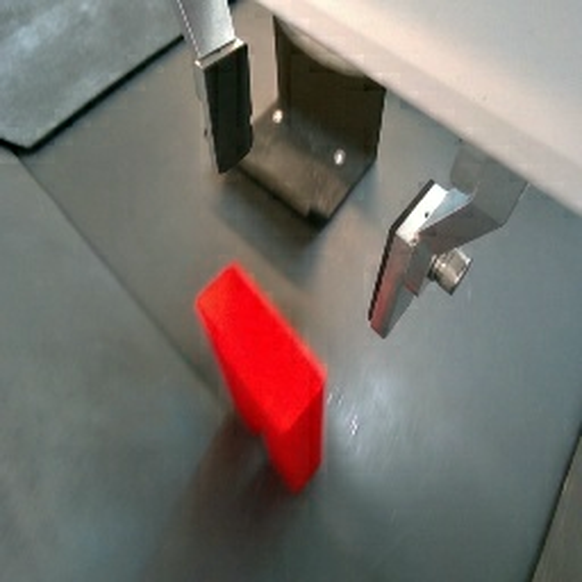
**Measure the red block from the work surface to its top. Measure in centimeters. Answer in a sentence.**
Its top is 10.3cm up.

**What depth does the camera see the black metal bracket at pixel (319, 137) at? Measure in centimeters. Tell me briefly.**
Roughly 34.6cm.

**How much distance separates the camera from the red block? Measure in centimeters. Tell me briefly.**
Roughly 14.4cm from the viewpoint.

